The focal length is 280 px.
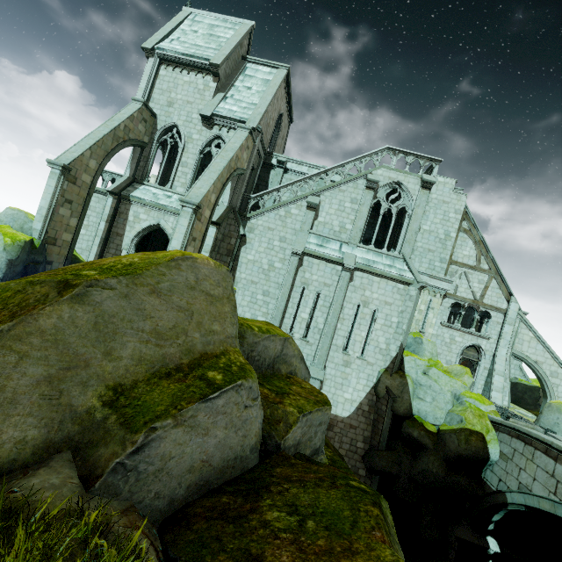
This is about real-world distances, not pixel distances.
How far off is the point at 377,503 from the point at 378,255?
14.6m

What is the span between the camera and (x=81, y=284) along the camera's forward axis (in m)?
4.46

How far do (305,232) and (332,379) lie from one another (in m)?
9.04

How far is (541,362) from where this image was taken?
1930cm

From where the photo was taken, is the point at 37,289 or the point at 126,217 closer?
the point at 37,289

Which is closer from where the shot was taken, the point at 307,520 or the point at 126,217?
the point at 307,520

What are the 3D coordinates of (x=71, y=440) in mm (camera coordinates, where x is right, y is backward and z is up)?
(-2660, -3568, -2024)

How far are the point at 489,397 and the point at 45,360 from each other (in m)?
23.7

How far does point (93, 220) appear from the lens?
62.7ft

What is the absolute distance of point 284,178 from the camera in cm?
2100

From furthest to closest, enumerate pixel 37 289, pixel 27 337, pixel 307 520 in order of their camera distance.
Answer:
pixel 37 289
pixel 27 337
pixel 307 520

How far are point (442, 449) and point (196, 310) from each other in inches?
546

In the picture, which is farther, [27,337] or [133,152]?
[133,152]

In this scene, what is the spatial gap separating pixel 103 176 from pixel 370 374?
21.7m

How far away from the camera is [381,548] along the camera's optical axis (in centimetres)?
306

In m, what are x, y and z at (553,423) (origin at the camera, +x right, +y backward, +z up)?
(14.24, -14.68, -7.45)

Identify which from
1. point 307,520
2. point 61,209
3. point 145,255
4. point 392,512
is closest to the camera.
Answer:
point 307,520

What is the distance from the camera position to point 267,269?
59.6 ft

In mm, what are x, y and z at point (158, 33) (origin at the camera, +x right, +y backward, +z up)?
(-8310, -19062, 16769)

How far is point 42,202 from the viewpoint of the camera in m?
13.6

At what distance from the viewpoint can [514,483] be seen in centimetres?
1116

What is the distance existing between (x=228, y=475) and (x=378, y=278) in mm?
14073

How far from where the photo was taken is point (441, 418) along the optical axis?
14102mm
